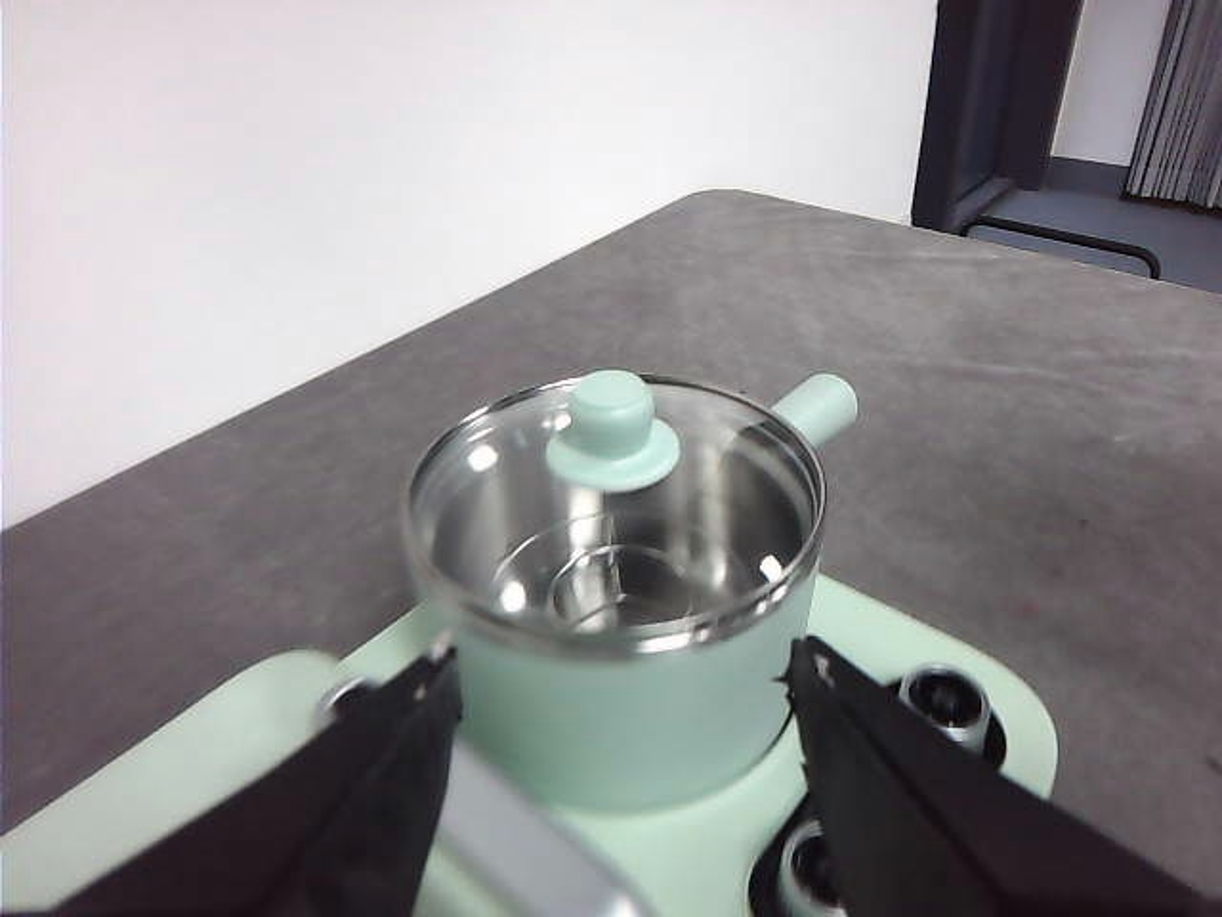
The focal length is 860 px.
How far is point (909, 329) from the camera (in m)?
0.71
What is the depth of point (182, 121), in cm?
55.1
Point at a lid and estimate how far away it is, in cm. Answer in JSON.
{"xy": [625, 476], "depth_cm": 30.2}
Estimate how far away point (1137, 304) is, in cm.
72.8
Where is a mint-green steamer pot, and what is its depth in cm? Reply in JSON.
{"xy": [613, 644], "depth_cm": 27.0}
